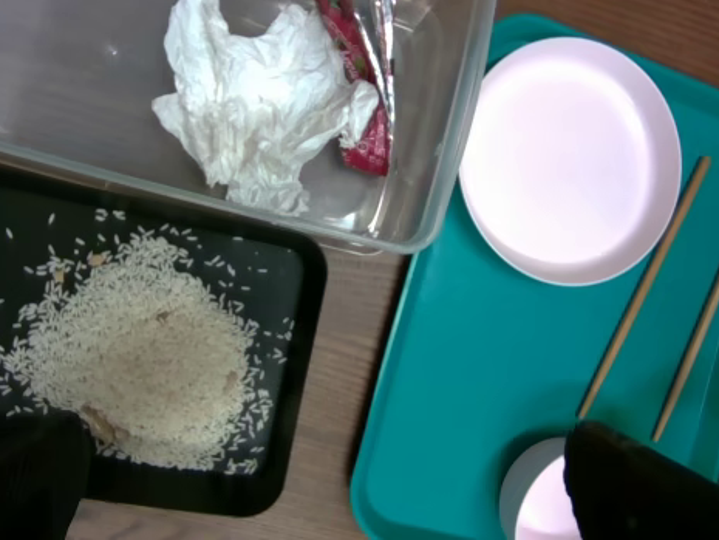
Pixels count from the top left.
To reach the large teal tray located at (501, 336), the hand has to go right.
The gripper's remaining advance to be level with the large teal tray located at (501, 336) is 0.256 m.
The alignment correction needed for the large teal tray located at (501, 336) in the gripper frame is 0.135 m right and 0.151 m down.
